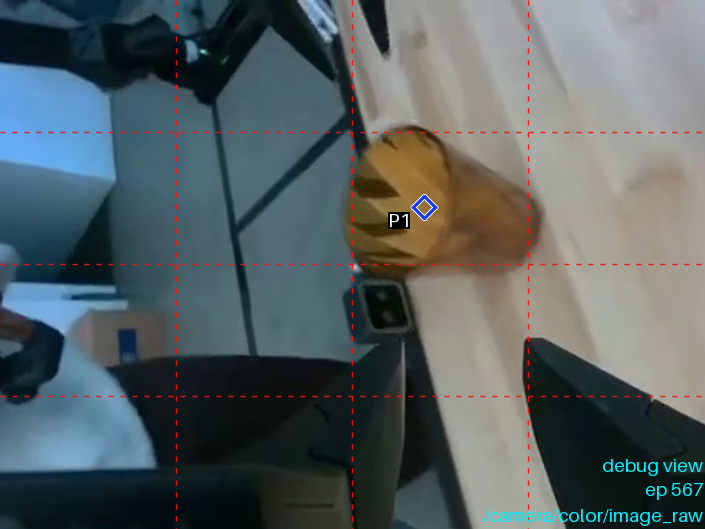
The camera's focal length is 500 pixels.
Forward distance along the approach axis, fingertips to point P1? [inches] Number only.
7.4
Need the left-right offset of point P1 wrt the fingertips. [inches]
0.5 left
